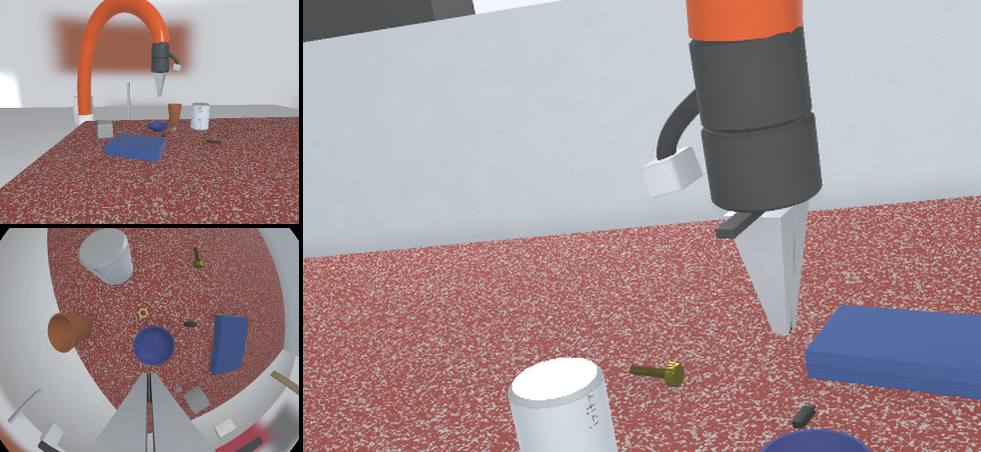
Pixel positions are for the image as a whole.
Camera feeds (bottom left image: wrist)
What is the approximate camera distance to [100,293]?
0.716 ft

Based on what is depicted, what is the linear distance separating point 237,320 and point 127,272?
280 mm

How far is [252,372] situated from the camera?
31.1cm

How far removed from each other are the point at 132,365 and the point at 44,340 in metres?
1.210

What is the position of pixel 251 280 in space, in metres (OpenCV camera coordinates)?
(0.341, -0.201, 0.222)

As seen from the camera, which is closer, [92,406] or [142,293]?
[142,293]

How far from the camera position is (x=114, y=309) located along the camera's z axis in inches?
9.03

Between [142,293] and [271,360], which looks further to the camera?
[271,360]

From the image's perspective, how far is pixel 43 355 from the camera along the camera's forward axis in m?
0.853

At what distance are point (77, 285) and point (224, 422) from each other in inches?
99.82

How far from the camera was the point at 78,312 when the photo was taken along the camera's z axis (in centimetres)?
22.4

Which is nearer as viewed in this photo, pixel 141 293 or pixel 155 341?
pixel 141 293

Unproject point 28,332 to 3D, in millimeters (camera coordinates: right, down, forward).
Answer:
(-1451, -93, 771)

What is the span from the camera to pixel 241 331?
22.9cm

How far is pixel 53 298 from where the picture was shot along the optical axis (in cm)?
73.0

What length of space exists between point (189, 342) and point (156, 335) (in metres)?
0.082

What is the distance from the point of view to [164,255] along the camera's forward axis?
0.669 feet
